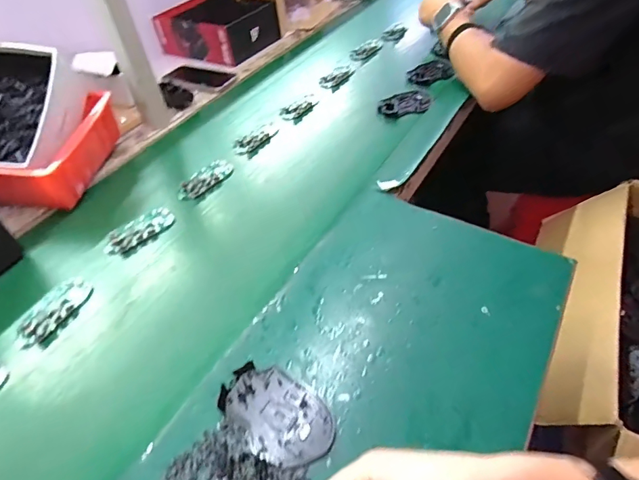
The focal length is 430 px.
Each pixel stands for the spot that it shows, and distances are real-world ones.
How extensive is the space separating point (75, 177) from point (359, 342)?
505 mm

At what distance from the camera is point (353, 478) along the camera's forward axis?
0.985 ft

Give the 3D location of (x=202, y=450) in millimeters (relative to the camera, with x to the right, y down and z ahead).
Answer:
(-108, 193, 395)

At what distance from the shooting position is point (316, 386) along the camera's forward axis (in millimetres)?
435

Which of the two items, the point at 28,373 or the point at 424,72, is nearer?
the point at 28,373

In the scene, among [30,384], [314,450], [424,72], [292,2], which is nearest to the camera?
[314,450]

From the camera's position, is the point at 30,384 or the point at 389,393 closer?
the point at 389,393

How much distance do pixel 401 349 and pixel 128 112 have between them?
2.325 ft

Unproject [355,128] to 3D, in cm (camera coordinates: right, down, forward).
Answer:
(6.6, -20.2, 77.5)

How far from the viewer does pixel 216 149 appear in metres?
0.790

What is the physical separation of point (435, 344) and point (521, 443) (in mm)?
118

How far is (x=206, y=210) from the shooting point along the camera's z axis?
67.1 cm

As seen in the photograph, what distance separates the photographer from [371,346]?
0.463 m

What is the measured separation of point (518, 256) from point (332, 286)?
234 mm

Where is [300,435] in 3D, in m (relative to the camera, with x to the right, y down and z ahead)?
(-0.017, 0.182, 0.400)

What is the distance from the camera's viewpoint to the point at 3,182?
2.055 feet

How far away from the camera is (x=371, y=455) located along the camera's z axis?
31.3cm

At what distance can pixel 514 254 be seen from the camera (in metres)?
0.531

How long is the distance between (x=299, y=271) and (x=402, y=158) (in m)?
0.276

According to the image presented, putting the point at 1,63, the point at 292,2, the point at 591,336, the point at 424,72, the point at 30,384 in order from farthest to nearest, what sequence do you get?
the point at 292,2
the point at 424,72
the point at 1,63
the point at 591,336
the point at 30,384

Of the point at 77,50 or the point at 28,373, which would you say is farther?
the point at 77,50

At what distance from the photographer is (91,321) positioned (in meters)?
0.526

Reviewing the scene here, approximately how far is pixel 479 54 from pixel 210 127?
507 mm
